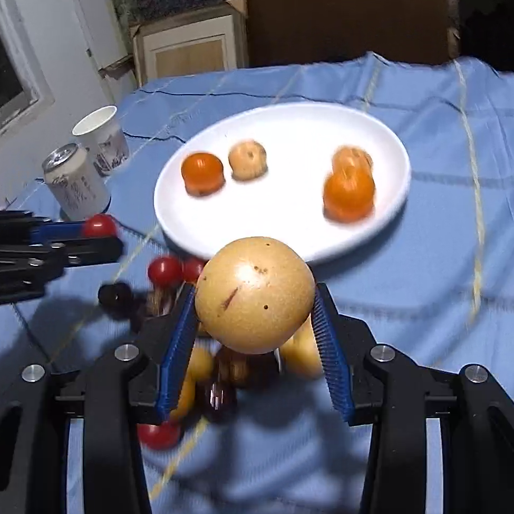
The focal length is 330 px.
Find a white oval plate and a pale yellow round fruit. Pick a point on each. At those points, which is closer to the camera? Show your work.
White oval plate: at (279, 205), depth ≈ 31.3 cm
Pale yellow round fruit: at (255, 291), depth ≈ 10.6 cm
Compare the depths: 10.6 < 31.3
Closer to the camera: pale yellow round fruit
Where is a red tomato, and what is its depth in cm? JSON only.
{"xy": [164, 270], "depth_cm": 25.6}
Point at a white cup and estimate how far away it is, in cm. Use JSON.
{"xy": [100, 134], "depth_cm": 39.7}
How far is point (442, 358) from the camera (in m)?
0.168
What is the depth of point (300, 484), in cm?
13.9
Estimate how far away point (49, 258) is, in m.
0.147
